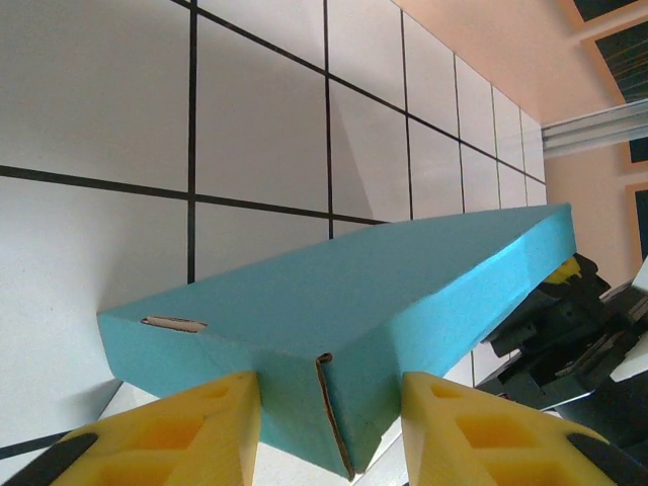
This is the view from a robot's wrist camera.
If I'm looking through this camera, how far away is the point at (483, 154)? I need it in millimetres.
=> 461 millimetres
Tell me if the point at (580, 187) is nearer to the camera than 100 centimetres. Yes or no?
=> yes
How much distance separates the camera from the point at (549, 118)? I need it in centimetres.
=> 61.2 centimetres
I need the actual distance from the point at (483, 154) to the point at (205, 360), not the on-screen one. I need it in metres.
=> 0.436 metres
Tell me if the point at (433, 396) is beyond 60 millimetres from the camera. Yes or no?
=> yes
